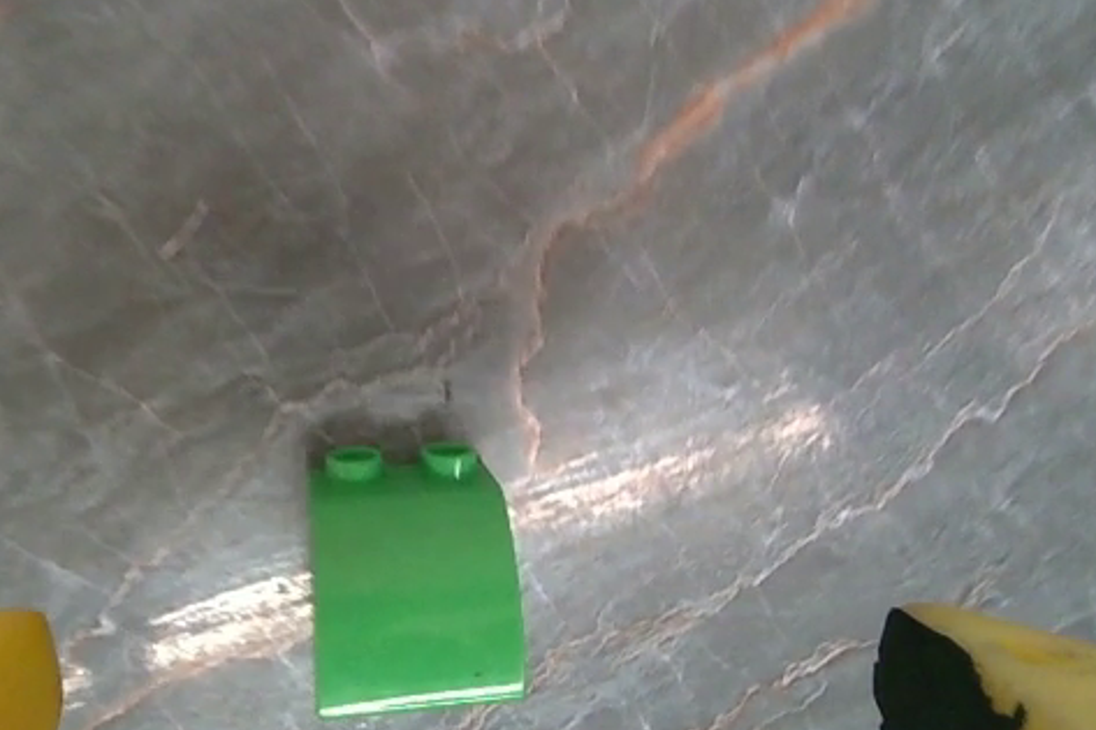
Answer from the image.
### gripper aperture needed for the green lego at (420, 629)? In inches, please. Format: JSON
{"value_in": 1.2}

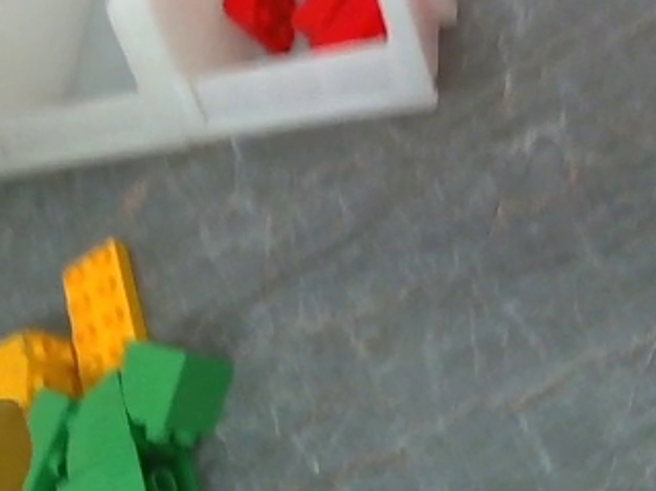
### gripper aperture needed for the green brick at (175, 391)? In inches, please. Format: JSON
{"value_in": 1.6}

